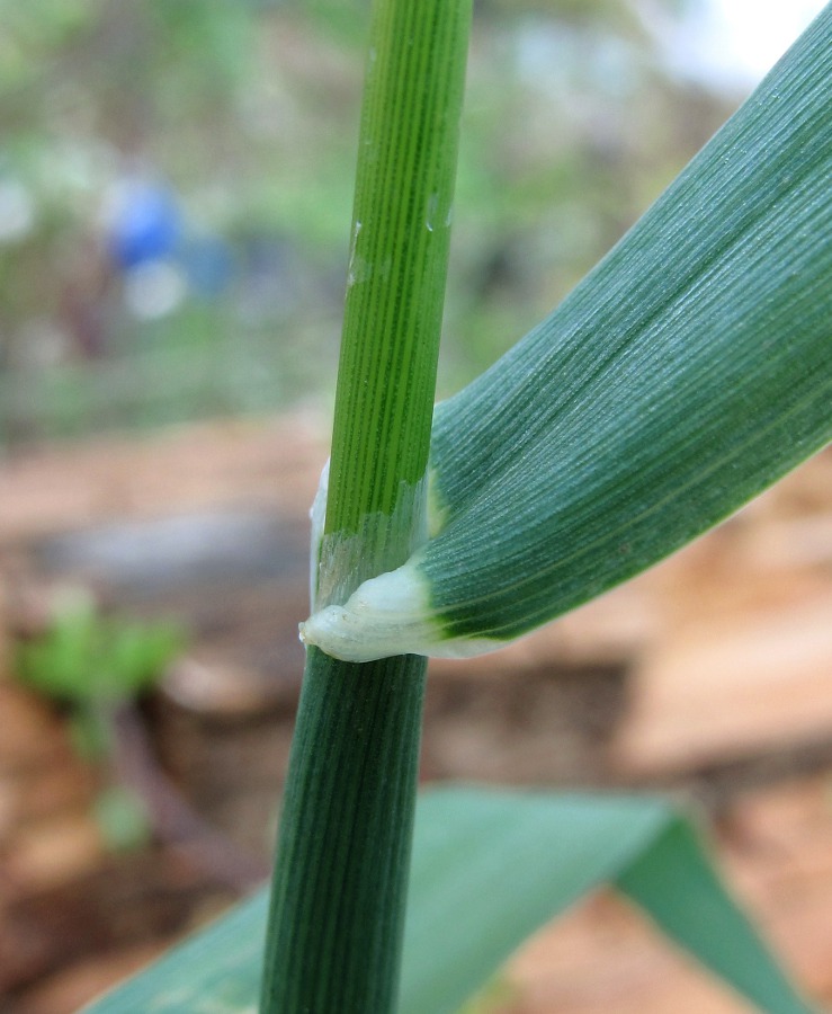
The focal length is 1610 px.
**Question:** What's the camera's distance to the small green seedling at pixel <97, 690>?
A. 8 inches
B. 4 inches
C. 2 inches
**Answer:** A.

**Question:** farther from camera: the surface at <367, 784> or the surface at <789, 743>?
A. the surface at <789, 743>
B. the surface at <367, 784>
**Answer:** A.

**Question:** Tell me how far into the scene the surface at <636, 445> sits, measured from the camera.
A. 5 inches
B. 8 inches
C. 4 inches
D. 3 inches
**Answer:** C.

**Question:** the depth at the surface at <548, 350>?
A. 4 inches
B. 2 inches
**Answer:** A.

